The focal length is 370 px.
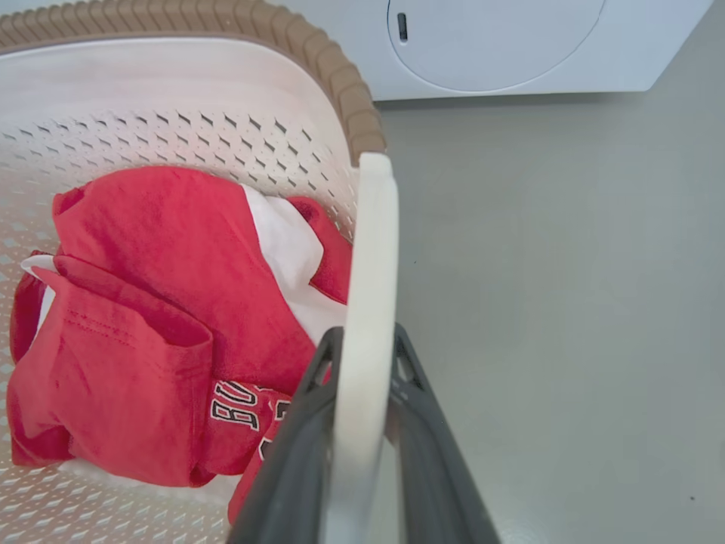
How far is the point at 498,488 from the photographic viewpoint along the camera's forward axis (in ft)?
0.730

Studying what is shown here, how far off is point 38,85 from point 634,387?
340 mm

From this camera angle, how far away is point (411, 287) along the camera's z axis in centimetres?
24.4

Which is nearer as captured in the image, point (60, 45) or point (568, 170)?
point (60, 45)

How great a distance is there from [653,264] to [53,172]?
1.197ft

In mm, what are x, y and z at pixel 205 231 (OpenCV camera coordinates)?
(-86, -22, 199)

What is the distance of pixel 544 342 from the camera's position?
22.8 centimetres

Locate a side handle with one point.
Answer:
[370,242]

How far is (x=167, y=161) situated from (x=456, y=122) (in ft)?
0.614

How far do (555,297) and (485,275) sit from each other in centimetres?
4.4

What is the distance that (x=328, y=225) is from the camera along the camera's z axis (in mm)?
208

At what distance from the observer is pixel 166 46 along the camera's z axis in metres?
0.125

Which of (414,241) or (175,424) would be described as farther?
(414,241)

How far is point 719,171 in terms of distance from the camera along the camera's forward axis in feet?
0.723

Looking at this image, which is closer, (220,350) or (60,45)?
(60,45)

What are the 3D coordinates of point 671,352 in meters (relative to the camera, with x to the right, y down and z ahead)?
(0.180, 0.047, 0.213)

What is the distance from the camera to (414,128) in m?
0.259

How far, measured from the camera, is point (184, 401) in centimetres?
18.6
